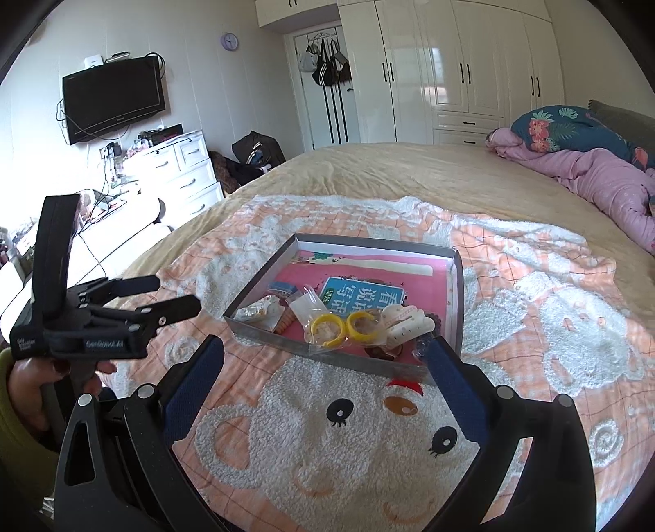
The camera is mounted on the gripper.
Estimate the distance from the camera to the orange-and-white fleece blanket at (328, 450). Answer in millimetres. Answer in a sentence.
The distance from the camera to the orange-and-white fleece blanket at (328, 450) is 195 mm.
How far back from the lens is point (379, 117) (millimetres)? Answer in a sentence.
In this image, the depth of point (379, 117) is roughly 2256 mm.
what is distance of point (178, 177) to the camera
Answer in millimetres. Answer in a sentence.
As far as I can tell, point (178, 177) is 1334 mm from the camera.
